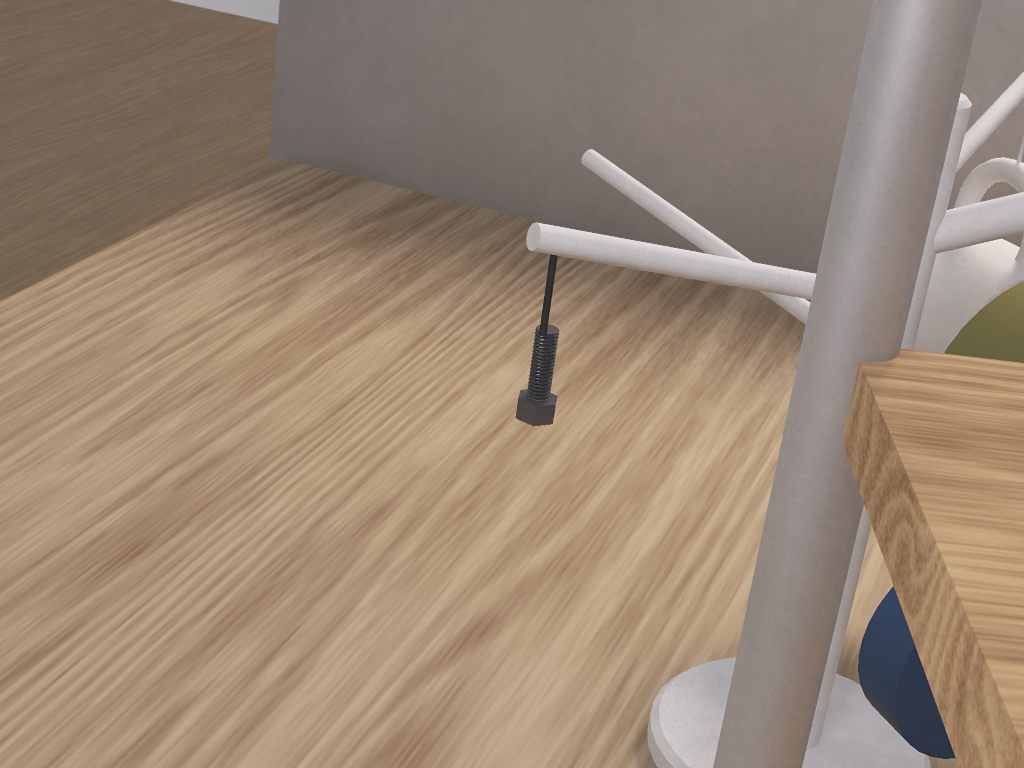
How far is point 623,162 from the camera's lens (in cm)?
121.4

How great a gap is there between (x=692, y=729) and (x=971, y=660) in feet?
1.448

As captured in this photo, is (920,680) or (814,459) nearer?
(814,459)

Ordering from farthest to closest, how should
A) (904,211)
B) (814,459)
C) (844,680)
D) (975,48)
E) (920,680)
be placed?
(975,48)
(844,680)
(920,680)
(814,459)
(904,211)

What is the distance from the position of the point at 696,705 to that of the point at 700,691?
1.1cm

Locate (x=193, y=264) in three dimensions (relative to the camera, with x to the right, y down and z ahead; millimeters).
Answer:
(-200, -75, 1097)

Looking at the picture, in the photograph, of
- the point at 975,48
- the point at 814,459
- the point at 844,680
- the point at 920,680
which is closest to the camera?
the point at 814,459

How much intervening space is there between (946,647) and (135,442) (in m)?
0.659

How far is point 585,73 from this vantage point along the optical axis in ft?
3.942

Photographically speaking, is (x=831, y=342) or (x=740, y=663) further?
(x=740, y=663)

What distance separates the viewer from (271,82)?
182.45 inches

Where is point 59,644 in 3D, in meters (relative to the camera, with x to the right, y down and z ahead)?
(-0.183, 0.105, 0.706)

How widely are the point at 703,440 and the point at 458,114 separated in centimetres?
39.4

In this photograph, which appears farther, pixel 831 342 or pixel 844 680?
pixel 844 680

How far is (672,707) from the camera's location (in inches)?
27.34

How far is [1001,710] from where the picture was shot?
23.6cm

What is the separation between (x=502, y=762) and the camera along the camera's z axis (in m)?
0.671

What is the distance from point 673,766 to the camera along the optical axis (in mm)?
664

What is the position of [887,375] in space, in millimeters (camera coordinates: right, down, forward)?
(72, -2, 336)

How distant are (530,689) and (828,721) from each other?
0.397 ft

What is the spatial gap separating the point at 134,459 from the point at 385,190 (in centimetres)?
46.4

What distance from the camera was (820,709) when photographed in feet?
2.208

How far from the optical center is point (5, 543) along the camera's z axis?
771 mm
